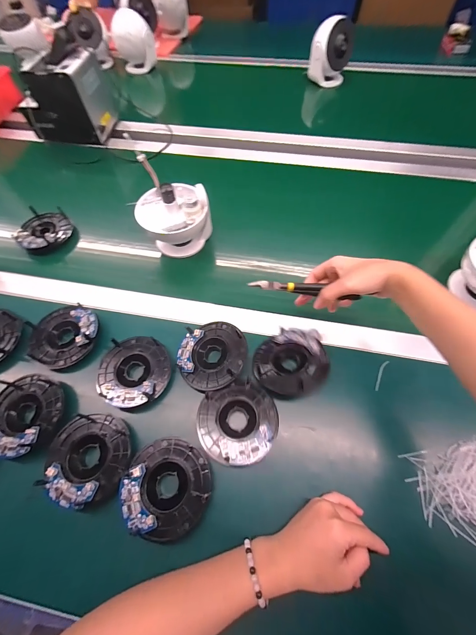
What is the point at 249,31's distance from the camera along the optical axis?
1764 mm

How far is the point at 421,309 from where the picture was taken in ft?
0.93

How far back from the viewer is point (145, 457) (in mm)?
327

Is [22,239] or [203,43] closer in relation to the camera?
[22,239]

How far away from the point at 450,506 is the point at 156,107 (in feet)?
4.41

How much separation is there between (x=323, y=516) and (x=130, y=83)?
4.303 ft

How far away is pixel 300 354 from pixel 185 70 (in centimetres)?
132.6

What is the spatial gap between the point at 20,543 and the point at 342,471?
0.38 metres

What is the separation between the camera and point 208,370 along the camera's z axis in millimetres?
374

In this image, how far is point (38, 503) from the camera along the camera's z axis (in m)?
0.32

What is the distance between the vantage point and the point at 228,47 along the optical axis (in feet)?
6.01

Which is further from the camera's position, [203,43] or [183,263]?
[203,43]

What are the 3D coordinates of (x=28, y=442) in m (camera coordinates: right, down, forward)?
(-0.256, 0.153, 0.329)

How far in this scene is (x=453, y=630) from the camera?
299 mm

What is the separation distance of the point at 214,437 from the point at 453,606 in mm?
330

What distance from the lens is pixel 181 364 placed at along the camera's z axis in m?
0.38

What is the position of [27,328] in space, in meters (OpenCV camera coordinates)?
(-0.325, 0.017, 0.416)

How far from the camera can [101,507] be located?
1.023 feet

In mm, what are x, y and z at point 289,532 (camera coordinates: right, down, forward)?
(54, 225, 283)

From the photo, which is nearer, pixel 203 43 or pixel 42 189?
pixel 42 189

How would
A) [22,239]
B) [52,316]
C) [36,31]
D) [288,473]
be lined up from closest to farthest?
[288,473]
[52,316]
[22,239]
[36,31]

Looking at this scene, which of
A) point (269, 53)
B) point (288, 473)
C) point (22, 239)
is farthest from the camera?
point (269, 53)

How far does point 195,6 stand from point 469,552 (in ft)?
8.70
